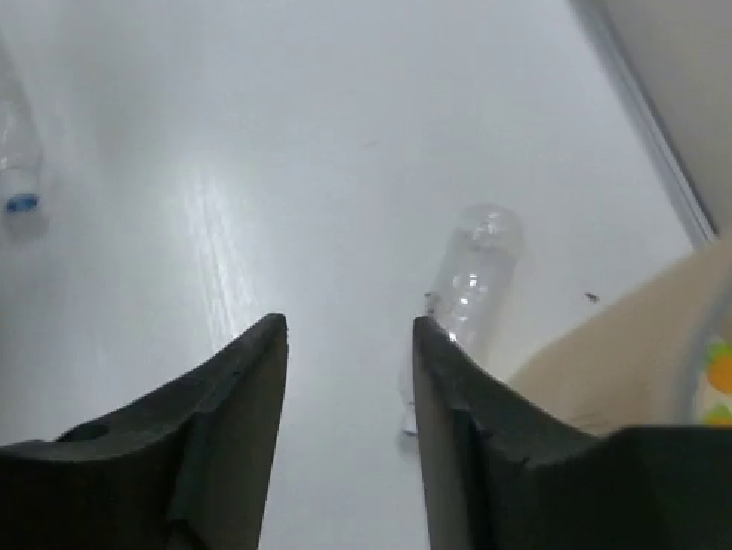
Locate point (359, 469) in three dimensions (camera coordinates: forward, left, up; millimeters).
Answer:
(472, 5, -155)

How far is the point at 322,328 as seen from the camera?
50.5 cm

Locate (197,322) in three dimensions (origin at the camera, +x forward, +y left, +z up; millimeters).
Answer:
(486, 140, -39)

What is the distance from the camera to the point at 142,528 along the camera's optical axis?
61 mm

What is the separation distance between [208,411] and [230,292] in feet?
1.394

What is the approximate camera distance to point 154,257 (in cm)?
49.8

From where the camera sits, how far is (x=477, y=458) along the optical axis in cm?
6.2

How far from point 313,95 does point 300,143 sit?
0.059m

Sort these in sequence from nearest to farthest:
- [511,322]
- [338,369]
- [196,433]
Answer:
[196,433] → [338,369] → [511,322]

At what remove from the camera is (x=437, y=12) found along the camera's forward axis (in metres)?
0.659

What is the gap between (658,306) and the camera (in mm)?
292

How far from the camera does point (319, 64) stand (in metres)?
0.600

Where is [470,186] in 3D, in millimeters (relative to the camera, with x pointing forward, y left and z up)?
(585, -105, 90)

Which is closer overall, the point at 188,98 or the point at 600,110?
the point at 188,98

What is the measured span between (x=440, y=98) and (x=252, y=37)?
207mm

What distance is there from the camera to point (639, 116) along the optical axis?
26.21 inches

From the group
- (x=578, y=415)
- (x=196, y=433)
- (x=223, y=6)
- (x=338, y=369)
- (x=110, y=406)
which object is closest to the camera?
(x=196, y=433)

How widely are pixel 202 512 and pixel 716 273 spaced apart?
9.87 inches

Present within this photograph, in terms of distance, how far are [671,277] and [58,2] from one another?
23.65 inches

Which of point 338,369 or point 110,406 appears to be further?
point 338,369

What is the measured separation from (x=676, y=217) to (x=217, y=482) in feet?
2.153

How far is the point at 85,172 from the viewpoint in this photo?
51.1 centimetres

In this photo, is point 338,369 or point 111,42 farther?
point 111,42
